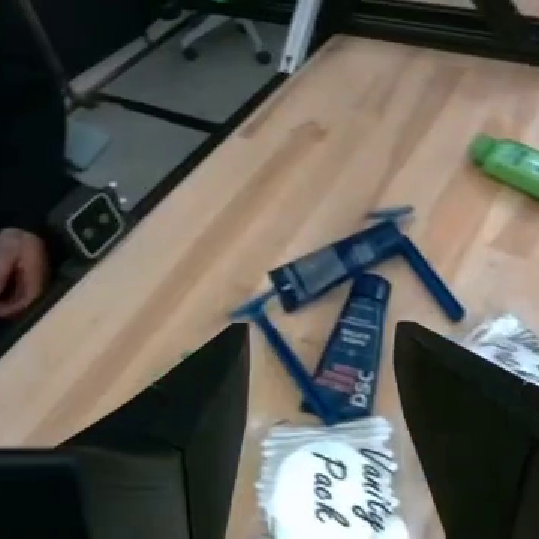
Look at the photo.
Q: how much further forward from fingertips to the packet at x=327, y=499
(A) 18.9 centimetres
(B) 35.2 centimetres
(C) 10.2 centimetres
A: C
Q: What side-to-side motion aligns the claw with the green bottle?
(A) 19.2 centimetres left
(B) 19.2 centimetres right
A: B
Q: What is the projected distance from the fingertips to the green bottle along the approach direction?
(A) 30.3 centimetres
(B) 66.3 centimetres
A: A
